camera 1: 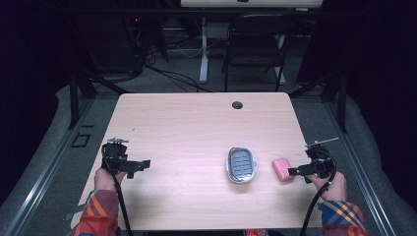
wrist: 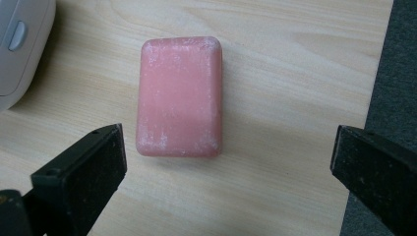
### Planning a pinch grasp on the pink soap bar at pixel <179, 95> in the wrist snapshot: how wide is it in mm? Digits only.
52

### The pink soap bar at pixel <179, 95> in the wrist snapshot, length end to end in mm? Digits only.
75

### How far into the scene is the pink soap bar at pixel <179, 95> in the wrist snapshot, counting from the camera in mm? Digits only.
130

